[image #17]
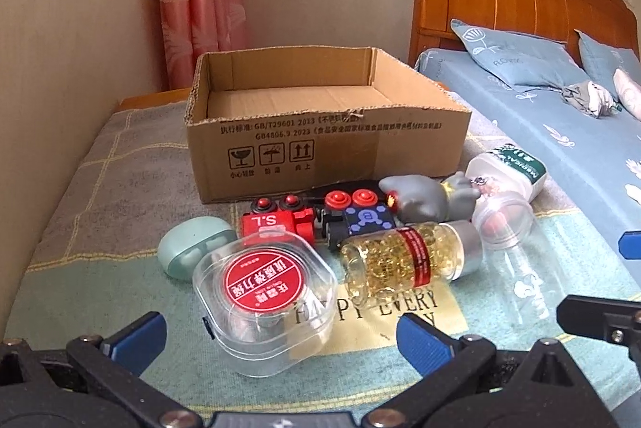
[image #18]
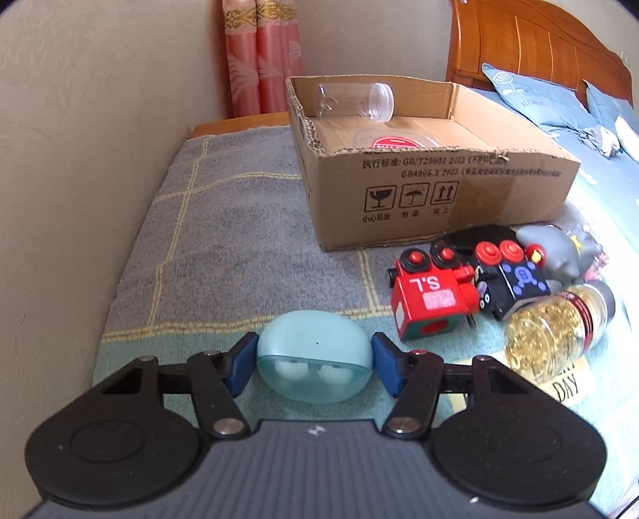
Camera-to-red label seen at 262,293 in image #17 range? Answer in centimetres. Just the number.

18.7

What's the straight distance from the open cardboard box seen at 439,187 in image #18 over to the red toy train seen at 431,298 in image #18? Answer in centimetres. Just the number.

7.8

